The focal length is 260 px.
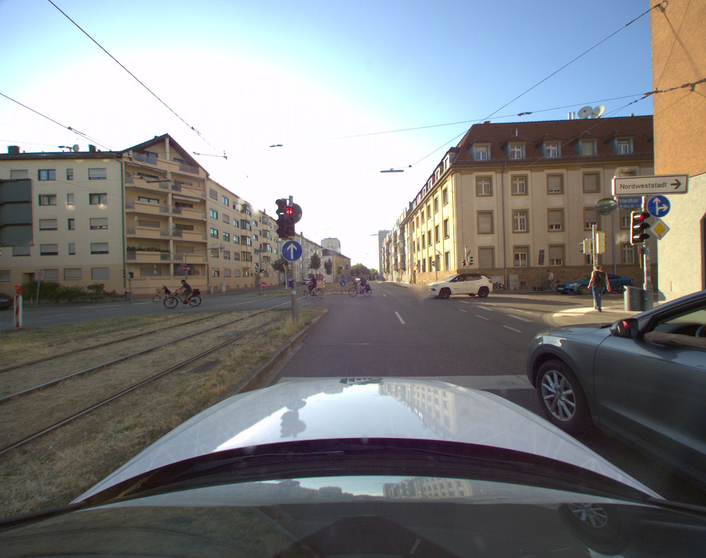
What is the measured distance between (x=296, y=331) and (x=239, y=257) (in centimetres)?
4280

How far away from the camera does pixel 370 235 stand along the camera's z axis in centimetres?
4267

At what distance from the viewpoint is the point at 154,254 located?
3001cm

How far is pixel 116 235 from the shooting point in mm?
29660

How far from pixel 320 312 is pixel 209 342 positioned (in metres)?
4.48

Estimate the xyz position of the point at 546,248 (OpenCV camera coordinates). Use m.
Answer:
(17.72, -2.67, 24.78)

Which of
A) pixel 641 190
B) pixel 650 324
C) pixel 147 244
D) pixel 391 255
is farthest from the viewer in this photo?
pixel 391 255

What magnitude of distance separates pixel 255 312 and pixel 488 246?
21876mm

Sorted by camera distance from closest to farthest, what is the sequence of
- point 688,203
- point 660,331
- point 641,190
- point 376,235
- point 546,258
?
1. point 660,331
2. point 641,190
3. point 688,203
4. point 546,258
5. point 376,235

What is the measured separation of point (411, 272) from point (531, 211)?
23.2 m

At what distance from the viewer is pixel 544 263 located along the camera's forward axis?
973 inches

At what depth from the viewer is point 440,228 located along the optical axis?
29.7 m

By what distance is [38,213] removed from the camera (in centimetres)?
732

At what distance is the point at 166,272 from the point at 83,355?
32676 millimetres

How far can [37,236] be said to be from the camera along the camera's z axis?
727 cm

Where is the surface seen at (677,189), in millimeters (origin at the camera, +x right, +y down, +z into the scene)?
(8446, -2297, 6984)

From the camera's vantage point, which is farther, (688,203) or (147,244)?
(147,244)

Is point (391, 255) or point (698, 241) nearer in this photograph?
point (698, 241)

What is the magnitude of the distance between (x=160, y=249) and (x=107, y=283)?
6.29 m

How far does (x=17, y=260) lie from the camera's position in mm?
29583

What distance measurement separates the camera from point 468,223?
24.9m

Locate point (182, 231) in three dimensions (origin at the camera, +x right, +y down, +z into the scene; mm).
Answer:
(-21199, -5460, 31895)

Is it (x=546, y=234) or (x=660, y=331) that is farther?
(x=546, y=234)
